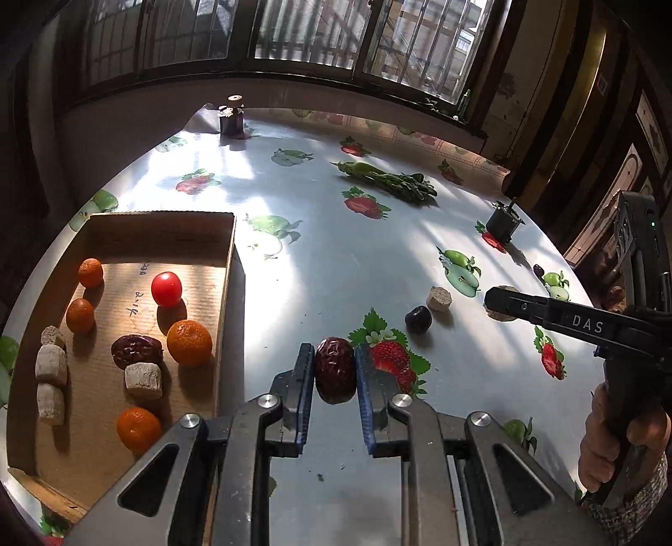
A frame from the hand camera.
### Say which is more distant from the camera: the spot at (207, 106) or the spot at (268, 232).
The spot at (207, 106).

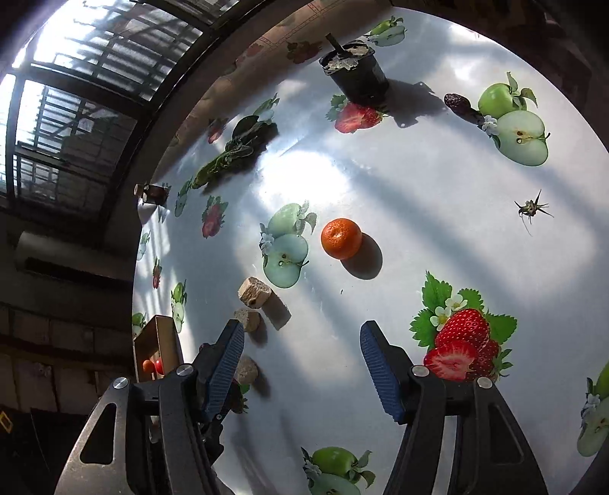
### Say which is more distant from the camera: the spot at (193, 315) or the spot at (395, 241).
The spot at (193, 315).

